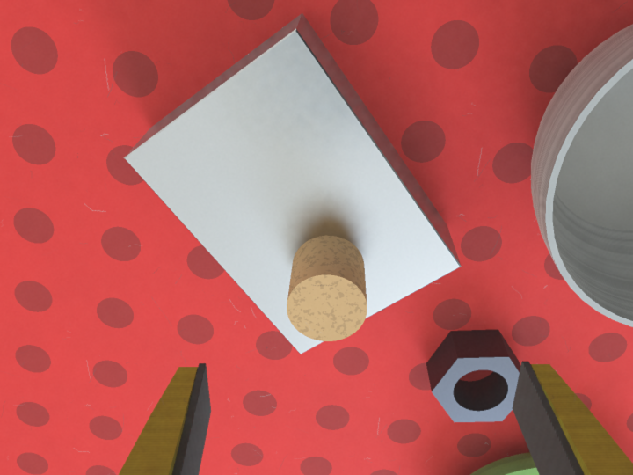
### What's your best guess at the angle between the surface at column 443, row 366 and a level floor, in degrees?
90 degrees.

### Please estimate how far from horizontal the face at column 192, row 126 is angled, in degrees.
0 degrees.

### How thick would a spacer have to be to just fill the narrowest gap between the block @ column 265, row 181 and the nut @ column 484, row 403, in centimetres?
4.9 cm.

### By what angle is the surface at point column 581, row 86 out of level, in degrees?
86 degrees.

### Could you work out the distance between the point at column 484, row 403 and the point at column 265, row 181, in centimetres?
15.5 cm.

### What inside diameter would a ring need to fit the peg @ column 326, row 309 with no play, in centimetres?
2.8 cm.

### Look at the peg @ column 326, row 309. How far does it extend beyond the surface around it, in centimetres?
2.8 cm.

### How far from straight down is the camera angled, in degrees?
28 degrees.

